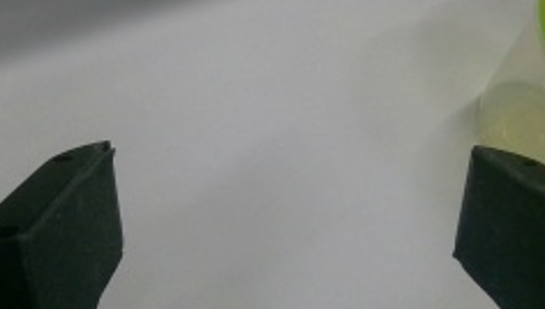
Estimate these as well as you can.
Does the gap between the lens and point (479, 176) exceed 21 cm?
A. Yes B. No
B
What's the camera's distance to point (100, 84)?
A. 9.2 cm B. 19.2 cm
B
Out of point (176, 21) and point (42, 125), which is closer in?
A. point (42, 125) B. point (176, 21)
A
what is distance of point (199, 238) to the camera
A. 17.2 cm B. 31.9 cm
A
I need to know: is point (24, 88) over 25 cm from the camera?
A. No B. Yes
A
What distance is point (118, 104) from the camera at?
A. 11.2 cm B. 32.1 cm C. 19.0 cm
C
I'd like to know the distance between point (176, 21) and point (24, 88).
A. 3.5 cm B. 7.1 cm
B
